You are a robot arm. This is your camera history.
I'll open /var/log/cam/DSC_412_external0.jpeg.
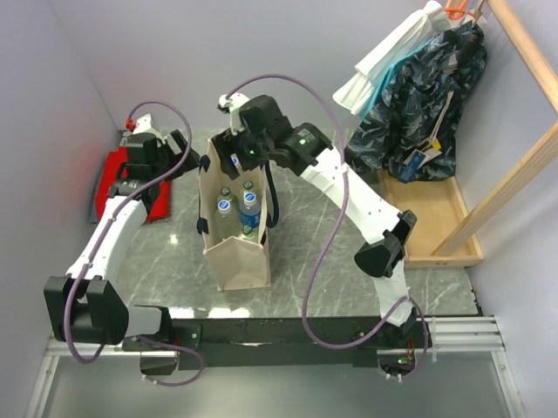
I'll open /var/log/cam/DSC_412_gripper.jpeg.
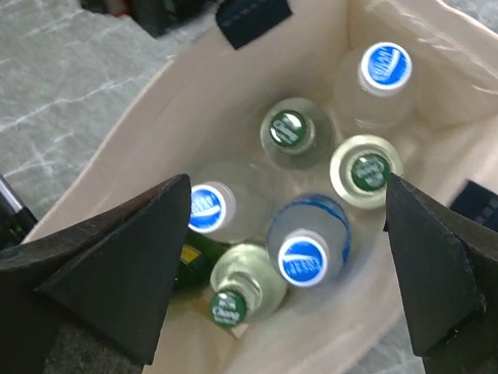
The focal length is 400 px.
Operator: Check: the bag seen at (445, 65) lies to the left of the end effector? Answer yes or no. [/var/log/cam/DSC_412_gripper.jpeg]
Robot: No
